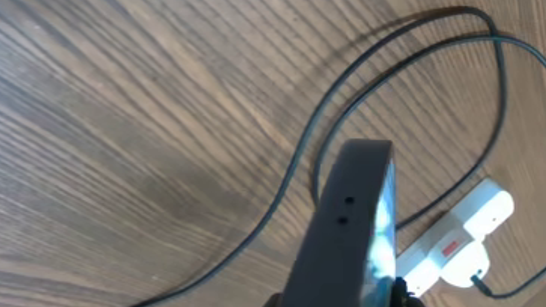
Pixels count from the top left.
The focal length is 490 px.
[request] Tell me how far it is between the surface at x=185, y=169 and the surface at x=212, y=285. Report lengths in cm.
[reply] about 12.6cm
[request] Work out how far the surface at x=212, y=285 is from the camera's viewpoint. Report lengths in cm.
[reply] about 41.0cm
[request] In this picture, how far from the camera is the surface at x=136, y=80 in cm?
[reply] about 28.0cm
